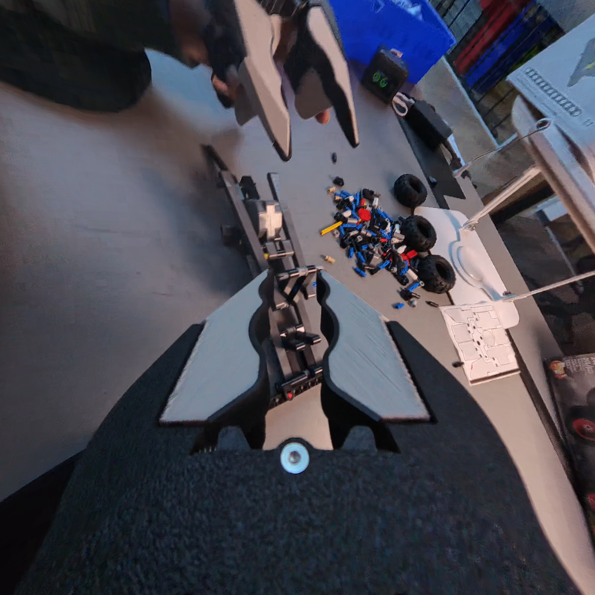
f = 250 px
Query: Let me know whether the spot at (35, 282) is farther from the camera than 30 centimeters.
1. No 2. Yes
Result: 1. No
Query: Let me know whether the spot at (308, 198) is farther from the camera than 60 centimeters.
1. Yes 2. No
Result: 2. No
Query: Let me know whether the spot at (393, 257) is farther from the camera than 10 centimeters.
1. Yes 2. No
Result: 1. Yes
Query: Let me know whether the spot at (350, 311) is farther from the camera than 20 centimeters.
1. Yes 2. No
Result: 2. No
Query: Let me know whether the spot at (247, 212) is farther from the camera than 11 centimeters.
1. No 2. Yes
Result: 2. Yes
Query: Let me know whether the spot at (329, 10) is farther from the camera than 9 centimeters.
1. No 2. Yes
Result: 2. Yes
